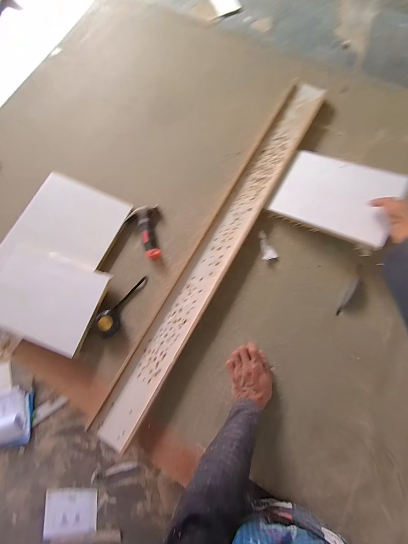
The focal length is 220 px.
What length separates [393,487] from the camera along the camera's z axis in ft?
1.542

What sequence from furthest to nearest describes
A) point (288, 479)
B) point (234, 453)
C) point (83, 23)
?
point (83, 23) → point (288, 479) → point (234, 453)

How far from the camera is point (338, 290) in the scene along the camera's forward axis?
0.572 m

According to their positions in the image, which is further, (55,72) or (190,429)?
(55,72)

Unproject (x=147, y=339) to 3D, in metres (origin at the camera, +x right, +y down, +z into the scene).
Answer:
(-0.146, 0.174, 0.560)

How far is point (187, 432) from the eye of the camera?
527mm

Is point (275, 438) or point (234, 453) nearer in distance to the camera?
point (234, 453)

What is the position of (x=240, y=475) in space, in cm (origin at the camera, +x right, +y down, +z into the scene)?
(6.3, 35.3, 37.7)

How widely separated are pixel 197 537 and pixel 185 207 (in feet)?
2.166

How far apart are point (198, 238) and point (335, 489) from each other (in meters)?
0.668

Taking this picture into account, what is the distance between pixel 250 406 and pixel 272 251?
38.6 cm

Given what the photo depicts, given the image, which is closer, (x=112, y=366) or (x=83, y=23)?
(x=112, y=366)

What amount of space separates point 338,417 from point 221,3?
8.900 feet

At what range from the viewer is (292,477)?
479 mm

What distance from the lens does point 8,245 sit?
588mm

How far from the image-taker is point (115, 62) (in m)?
0.802

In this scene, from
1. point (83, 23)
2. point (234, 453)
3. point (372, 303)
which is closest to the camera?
point (234, 453)

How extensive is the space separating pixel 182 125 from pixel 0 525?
2.039m

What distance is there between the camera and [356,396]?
0.526 meters

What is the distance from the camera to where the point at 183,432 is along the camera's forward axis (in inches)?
20.79

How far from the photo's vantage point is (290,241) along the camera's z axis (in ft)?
1.991

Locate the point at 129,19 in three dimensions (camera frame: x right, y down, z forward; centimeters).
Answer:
(-27.0, -91.3, 78.1)

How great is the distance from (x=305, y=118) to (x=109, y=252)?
0.713 meters
